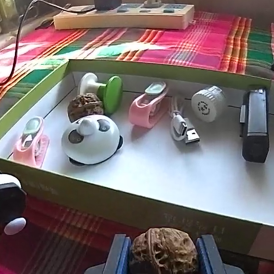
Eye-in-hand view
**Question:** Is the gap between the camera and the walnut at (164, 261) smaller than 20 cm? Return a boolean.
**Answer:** True

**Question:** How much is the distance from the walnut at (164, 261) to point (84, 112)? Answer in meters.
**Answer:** The distance is about 0.162 m.

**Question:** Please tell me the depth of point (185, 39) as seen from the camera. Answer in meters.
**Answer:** Looks like 0.394 m.

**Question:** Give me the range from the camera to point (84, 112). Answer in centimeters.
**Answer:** About 23.5 cm from the camera.

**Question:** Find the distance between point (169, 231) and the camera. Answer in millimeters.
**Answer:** Roughly 106 mm.

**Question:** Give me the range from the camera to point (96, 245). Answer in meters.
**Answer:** Looks like 0.163 m.

